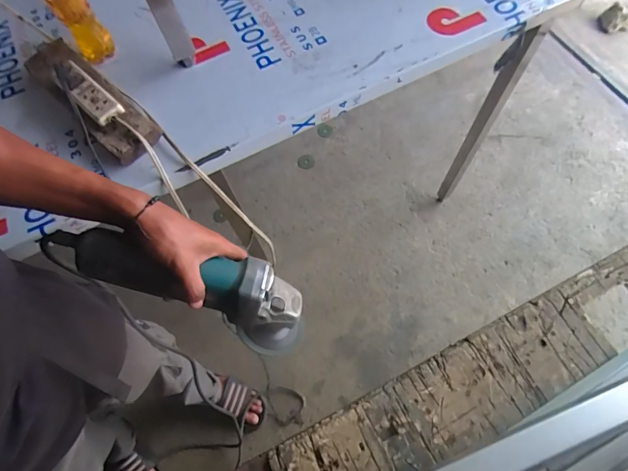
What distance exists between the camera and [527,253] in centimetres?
134.3

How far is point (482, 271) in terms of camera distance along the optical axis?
1.344 metres

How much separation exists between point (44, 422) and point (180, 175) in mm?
360

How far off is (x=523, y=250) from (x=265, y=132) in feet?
3.732

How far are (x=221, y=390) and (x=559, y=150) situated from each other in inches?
60.11

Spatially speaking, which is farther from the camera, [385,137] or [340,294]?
[385,137]

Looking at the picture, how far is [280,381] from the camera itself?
123.0 cm

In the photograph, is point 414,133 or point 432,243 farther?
point 414,133

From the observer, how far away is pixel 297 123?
0.617 metres

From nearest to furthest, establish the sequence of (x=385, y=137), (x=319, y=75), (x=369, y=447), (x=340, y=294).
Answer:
(x=369, y=447) → (x=319, y=75) → (x=340, y=294) → (x=385, y=137)

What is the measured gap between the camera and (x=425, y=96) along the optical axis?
1706 millimetres

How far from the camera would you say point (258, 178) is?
155.8cm

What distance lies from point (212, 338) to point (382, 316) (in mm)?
588

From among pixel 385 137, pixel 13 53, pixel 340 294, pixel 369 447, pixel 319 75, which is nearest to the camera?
pixel 369 447

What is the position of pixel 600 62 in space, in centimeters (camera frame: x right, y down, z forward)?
(128.1, -77.4, 168.8)

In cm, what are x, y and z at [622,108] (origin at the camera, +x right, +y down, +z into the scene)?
(129.5, -53.6, 158.9)

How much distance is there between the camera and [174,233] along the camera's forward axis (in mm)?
412

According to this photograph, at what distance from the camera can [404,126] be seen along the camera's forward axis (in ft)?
5.433

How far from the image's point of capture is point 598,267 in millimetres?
528

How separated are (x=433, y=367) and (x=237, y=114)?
1.586 ft

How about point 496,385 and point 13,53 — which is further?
point 13,53

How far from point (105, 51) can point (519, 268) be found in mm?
1355

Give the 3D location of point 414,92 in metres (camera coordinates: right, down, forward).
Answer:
(0.460, -0.653, 1.716)
